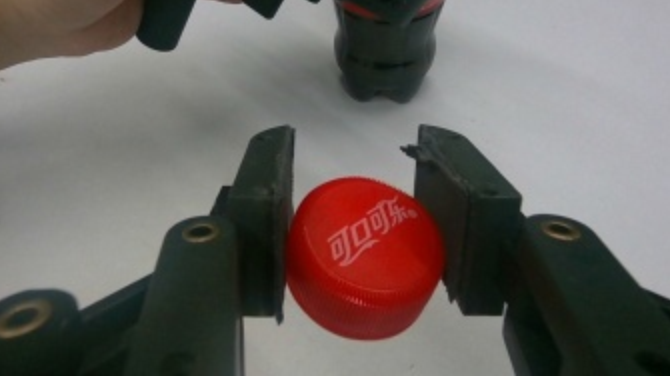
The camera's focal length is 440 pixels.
Could you tell me the width of the red bottle cap near 365,257? I need it in cm. Number only.

2.8

